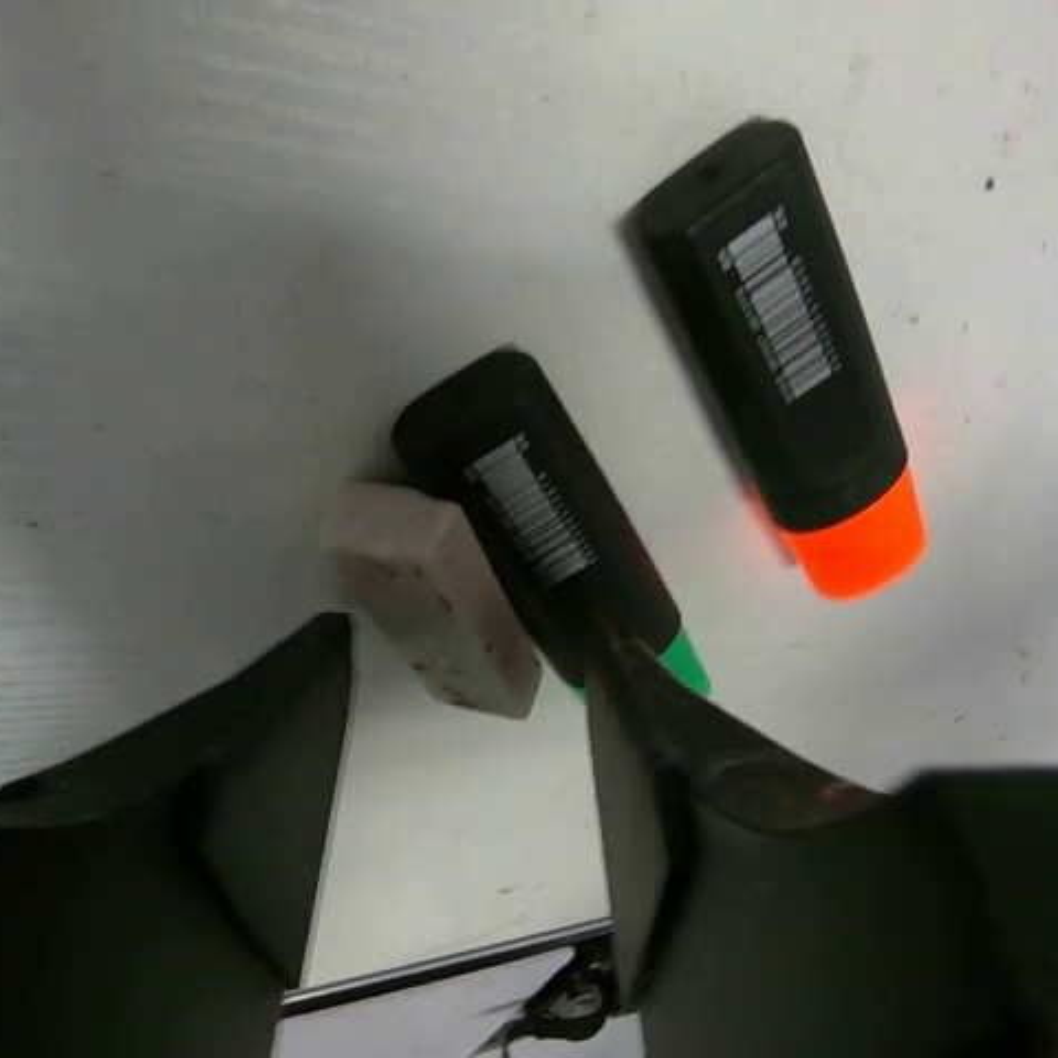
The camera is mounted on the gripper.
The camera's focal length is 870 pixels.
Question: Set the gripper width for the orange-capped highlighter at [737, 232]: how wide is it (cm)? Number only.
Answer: 2.5

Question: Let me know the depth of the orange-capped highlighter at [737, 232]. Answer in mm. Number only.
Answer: 112

